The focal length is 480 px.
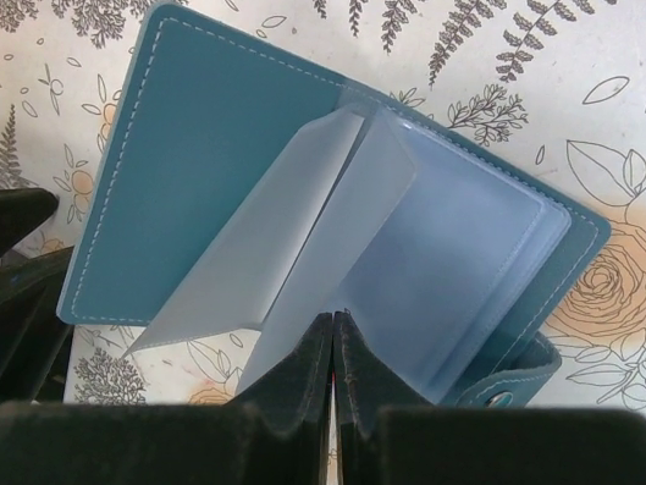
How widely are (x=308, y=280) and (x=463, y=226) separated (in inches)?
2.19

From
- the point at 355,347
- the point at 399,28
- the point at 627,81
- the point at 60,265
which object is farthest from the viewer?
the point at 60,265

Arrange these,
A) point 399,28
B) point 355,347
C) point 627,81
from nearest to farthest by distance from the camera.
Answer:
1. point 355,347
2. point 627,81
3. point 399,28

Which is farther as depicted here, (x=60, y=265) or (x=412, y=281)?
(x=60, y=265)

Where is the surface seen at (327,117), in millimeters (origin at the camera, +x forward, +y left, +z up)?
(143, -2, 37)

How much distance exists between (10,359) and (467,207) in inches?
7.21

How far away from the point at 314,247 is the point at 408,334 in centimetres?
4.4

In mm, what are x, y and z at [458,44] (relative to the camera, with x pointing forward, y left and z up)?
(149, -42, 61)

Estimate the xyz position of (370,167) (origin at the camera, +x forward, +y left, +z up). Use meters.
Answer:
(0.153, -0.015, 0.024)

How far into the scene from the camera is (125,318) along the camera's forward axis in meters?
0.157

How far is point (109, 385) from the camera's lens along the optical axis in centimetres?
24.5

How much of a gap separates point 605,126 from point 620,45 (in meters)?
0.022

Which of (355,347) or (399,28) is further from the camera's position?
(399,28)

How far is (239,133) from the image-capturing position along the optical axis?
0.429ft

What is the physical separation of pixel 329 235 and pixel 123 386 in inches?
5.90

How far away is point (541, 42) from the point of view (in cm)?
14.0

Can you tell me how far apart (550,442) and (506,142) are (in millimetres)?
134

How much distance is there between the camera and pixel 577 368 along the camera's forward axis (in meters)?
0.156

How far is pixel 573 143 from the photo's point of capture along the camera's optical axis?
14.3cm

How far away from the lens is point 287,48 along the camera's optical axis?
17.0 centimetres

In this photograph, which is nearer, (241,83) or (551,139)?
(241,83)

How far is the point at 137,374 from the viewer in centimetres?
23.5

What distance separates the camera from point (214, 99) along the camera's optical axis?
0.123 m
